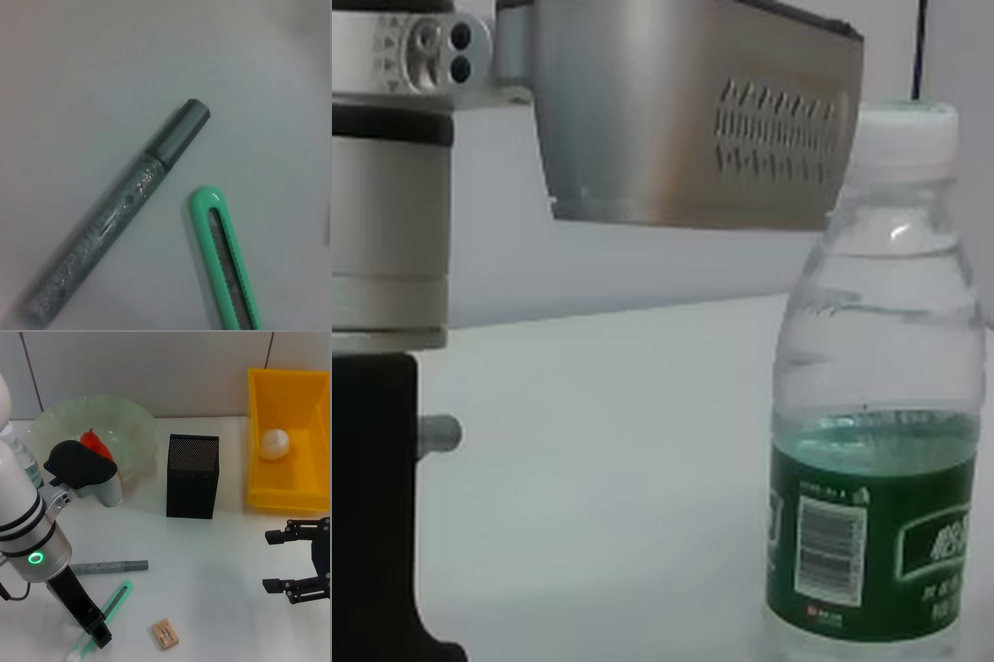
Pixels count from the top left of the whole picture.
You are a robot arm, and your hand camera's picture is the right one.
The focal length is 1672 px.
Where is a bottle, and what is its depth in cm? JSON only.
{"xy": [870, 449], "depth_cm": 48.1}
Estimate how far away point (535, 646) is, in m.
0.569
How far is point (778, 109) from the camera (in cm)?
32.2
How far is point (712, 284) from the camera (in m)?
0.939
